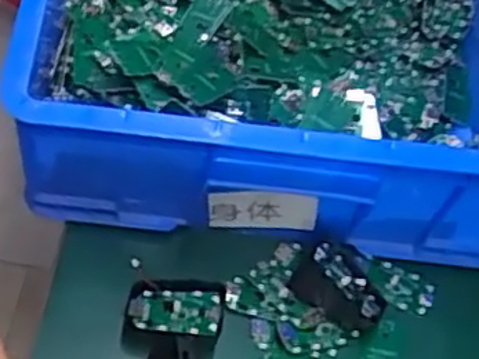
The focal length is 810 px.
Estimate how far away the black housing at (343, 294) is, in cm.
60.4
